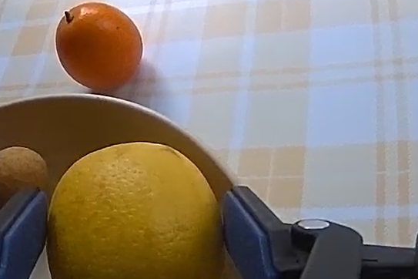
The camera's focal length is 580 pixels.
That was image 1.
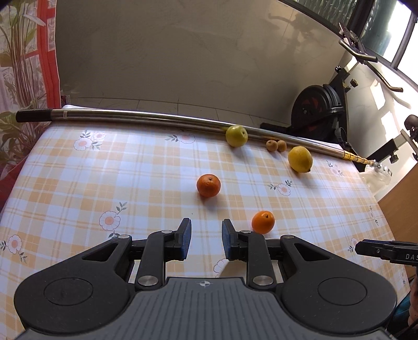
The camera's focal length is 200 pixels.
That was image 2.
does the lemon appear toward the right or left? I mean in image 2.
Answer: Right.
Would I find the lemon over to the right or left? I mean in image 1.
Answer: Left.
